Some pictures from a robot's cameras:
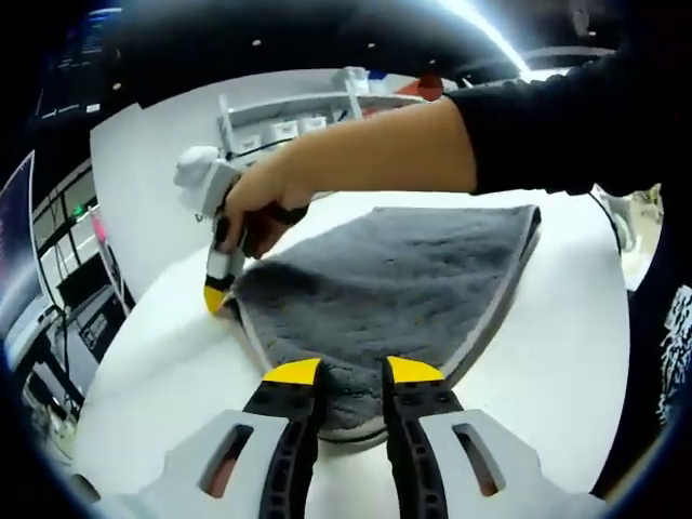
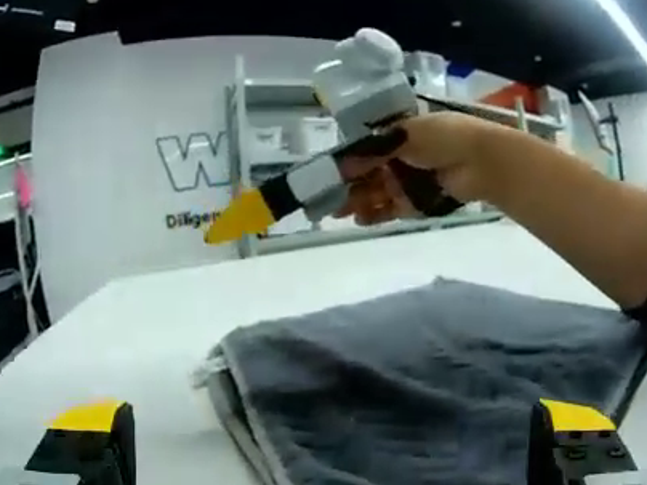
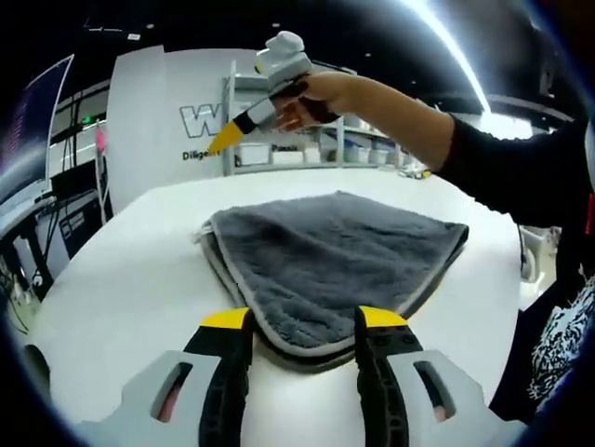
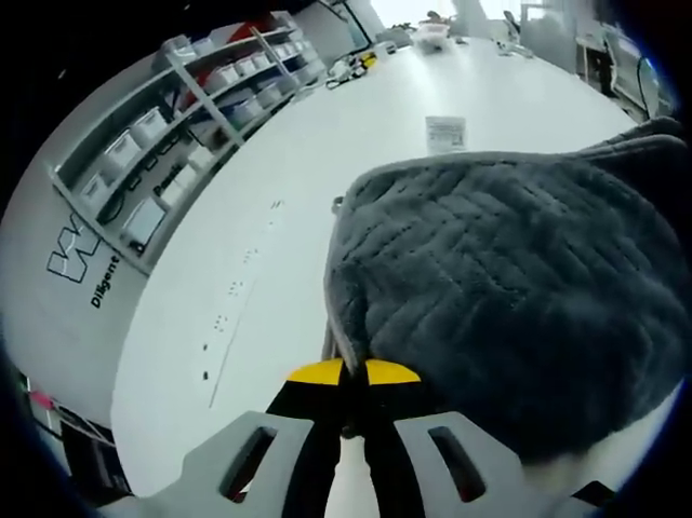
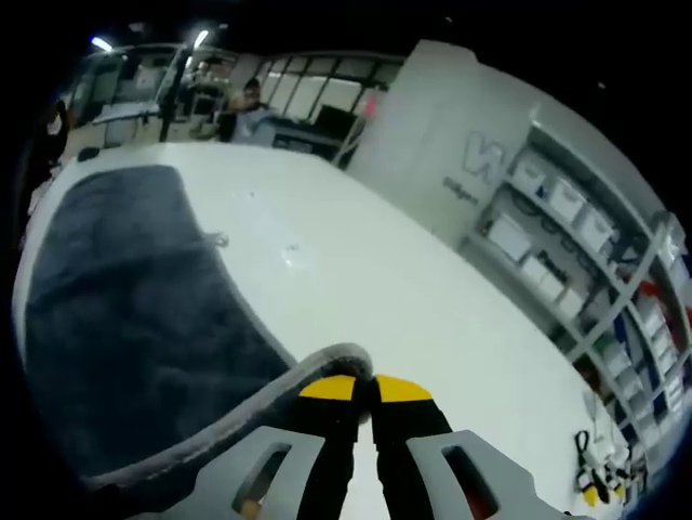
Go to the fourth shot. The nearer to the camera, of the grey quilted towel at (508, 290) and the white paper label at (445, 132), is the grey quilted towel.
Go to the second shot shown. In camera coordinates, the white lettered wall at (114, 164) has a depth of 224 cm.
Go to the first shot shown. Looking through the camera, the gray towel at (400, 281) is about 20 cm away.
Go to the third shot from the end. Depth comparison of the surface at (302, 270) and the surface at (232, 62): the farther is the surface at (232, 62).
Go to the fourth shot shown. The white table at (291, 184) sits 32 cm from the camera.
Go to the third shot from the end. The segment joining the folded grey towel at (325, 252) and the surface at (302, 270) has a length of 4 cm.
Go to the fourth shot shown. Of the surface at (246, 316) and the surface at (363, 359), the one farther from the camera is the surface at (246, 316).
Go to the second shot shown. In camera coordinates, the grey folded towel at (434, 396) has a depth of 20 cm.
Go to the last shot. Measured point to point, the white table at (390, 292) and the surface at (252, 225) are 27 cm apart.
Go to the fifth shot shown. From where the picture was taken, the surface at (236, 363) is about 18 cm away.
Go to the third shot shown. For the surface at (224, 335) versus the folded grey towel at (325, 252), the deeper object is the folded grey towel at (325, 252).
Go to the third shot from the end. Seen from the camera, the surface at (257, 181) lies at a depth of 79 cm.
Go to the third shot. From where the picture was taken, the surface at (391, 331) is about 8 cm away.
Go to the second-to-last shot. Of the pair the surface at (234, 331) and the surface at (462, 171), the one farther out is the surface at (234, 331).
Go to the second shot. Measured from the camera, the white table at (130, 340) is 38 cm away.
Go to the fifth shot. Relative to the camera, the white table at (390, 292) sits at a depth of 39 cm.
